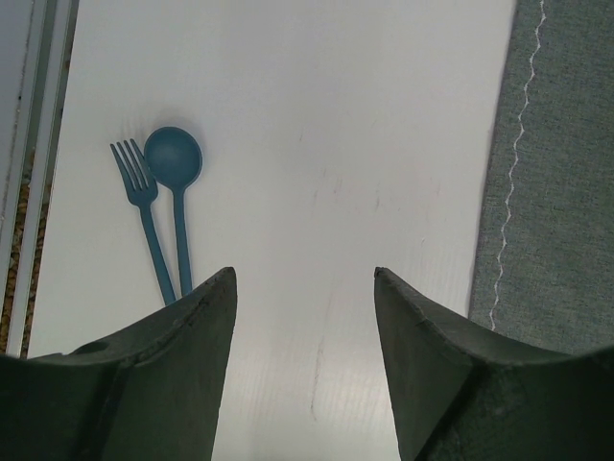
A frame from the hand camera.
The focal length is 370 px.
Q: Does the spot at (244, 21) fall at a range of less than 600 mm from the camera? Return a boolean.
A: true
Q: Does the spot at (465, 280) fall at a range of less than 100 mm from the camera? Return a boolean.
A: false
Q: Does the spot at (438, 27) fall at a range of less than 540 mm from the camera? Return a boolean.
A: true
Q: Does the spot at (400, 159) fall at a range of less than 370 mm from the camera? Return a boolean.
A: true
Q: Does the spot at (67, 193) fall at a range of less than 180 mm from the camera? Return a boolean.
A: false
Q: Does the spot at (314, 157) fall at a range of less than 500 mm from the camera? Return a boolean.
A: true
